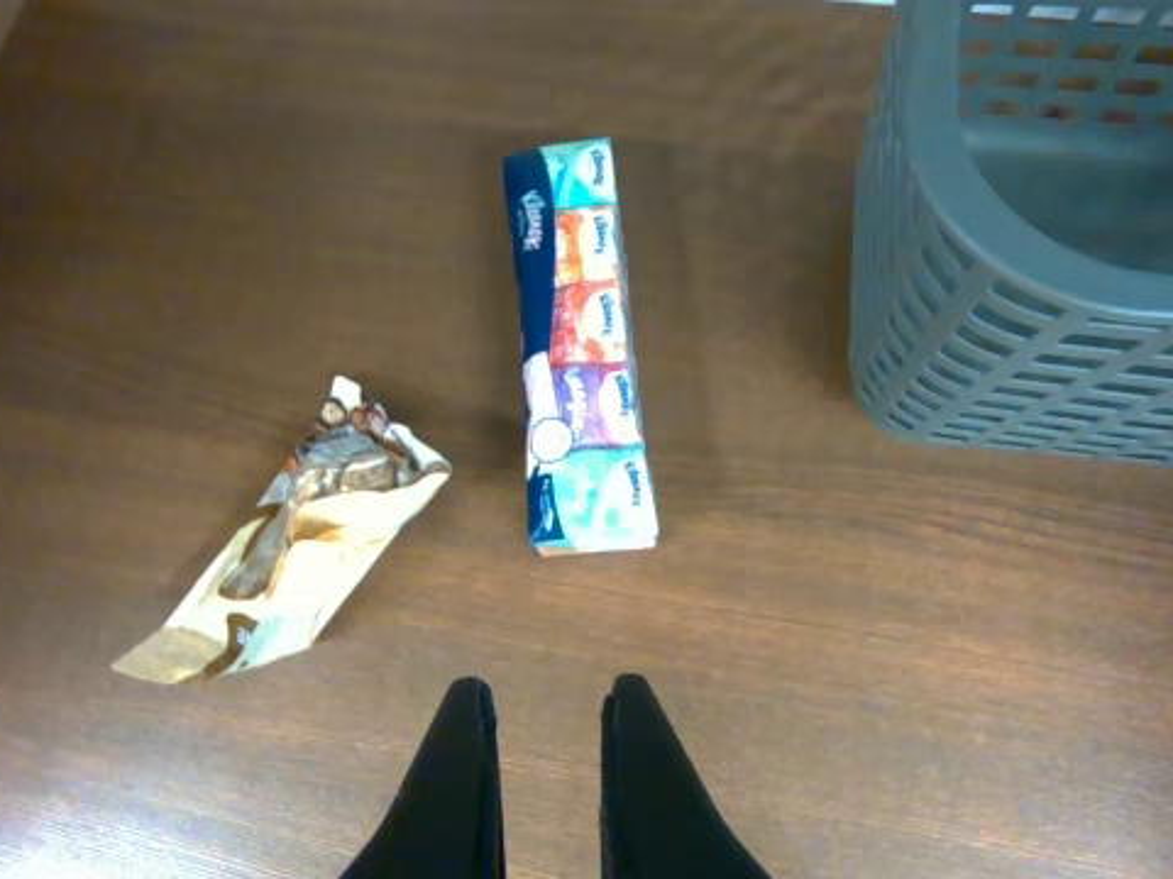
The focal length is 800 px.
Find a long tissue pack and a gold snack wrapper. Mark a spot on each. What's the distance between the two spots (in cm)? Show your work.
Long tissue pack: pixel (592, 487), depth ≈ 45.1 cm
Gold snack wrapper: pixel (362, 474), depth ≈ 47.2 cm
Gap in the image plane ≈ 13.7 cm
Depth gap = 47.2 - 45.1 = 2.1 cm
Total distance = √(gap in the image plane² + depth gap²) = √(13.7² + 2.1²) = 13.9 cm
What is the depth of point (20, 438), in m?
0.545
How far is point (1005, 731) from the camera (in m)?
0.455
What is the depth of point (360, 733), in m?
0.476
